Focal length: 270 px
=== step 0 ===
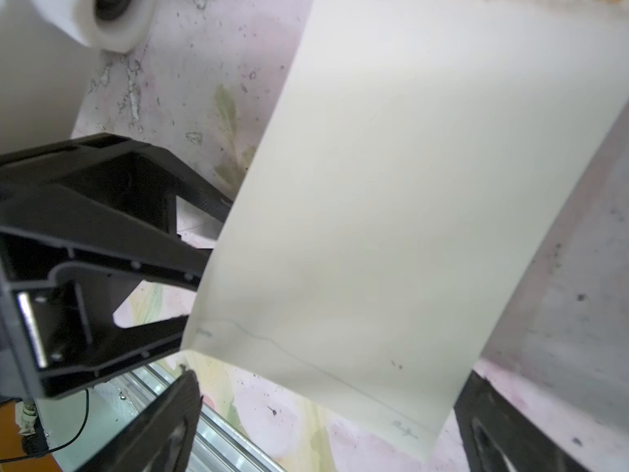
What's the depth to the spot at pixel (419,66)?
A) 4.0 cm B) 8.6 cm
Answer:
B)
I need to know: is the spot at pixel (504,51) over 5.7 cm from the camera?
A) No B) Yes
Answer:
B)
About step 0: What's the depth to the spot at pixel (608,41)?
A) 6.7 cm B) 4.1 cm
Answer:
A)
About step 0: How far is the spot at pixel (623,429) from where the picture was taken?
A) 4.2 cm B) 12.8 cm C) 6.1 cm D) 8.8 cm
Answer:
D)
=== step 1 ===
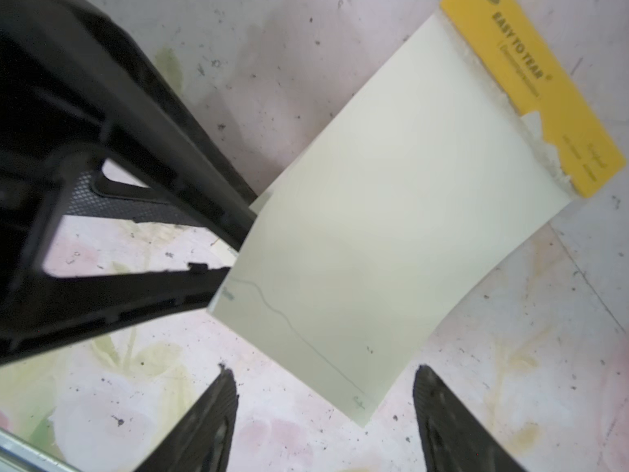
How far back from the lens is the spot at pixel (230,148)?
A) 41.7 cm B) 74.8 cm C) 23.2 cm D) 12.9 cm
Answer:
D)
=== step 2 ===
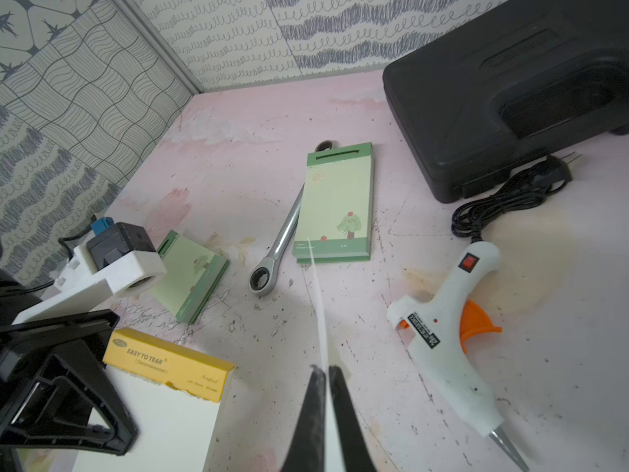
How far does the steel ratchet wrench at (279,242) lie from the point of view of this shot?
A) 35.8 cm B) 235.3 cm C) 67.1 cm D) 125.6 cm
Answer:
A)
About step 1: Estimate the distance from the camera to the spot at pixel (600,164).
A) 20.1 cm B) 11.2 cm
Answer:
B)
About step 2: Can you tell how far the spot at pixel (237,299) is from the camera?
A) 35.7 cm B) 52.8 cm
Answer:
A)
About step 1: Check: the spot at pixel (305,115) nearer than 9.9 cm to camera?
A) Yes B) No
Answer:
B)
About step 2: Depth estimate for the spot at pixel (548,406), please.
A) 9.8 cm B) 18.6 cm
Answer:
B)
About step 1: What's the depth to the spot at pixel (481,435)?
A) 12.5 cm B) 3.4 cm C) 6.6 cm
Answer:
C)
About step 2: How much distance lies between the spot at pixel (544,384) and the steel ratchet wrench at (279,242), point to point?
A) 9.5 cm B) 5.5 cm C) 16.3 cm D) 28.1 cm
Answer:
D)
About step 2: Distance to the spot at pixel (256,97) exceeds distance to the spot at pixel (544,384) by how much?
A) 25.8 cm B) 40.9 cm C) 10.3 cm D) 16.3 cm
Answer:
B)
